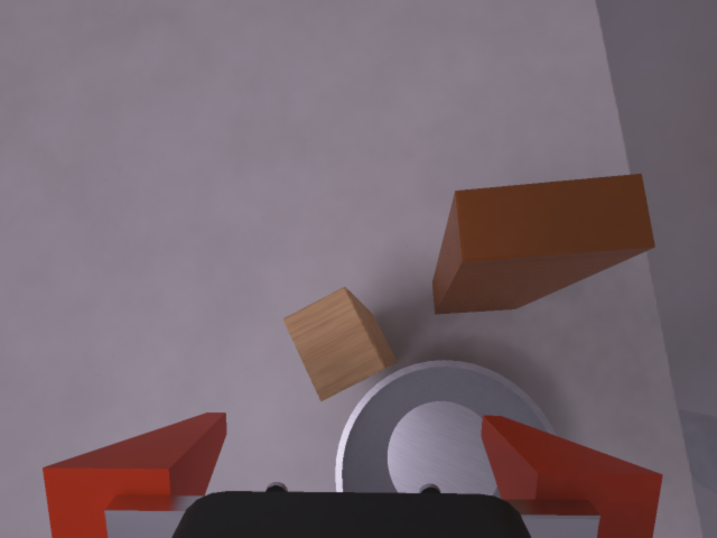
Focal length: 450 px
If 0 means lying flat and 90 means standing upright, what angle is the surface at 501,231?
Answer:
0°
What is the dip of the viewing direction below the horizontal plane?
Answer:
77°
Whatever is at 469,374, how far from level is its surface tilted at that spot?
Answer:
70°
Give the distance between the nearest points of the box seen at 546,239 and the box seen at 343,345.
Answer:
4.3 centimetres
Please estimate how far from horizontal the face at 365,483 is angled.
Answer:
58°
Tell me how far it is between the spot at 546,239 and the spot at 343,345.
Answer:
10.1 centimetres
